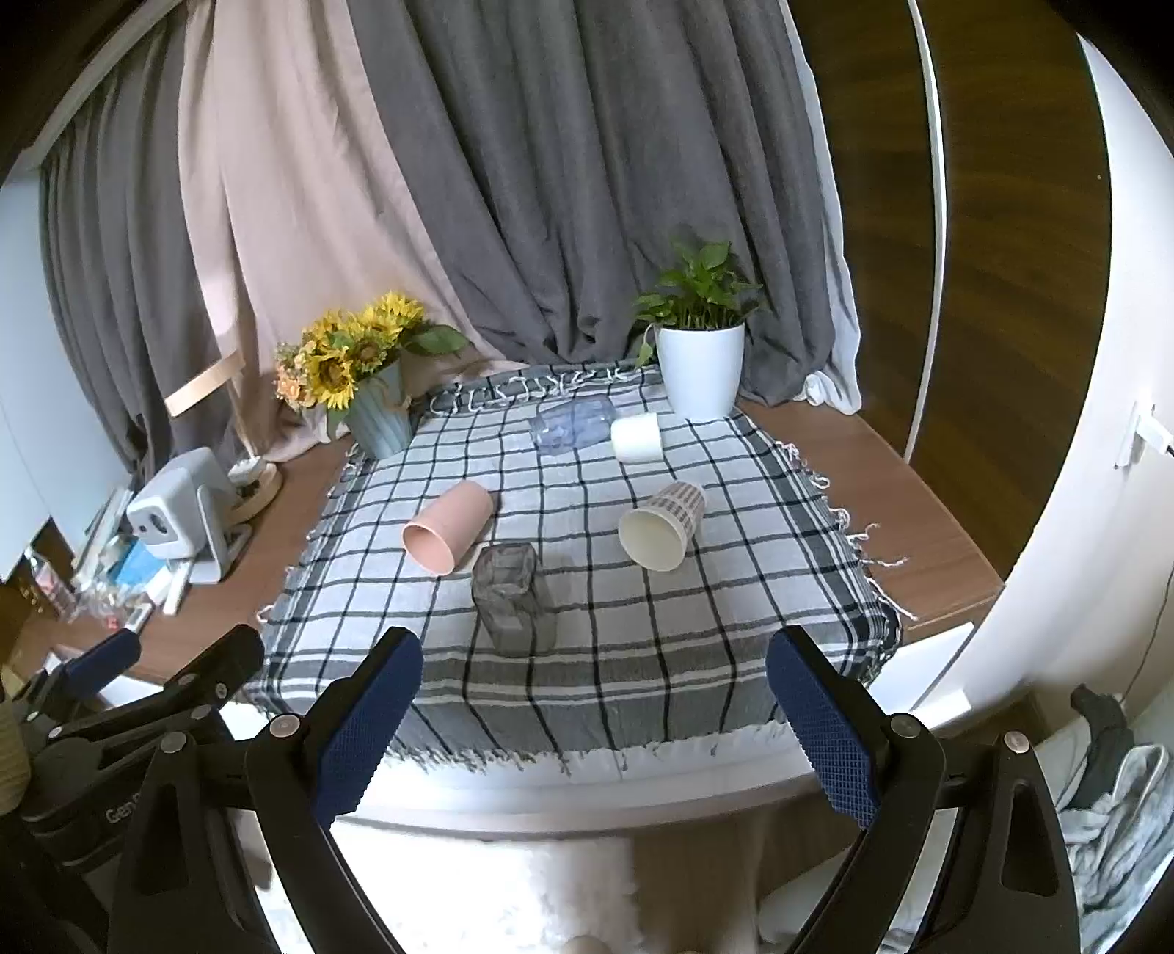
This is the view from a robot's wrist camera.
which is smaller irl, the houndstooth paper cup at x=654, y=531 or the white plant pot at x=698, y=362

The houndstooth paper cup

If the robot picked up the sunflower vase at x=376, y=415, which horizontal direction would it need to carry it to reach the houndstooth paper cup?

Right

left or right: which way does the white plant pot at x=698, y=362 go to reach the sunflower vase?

Left

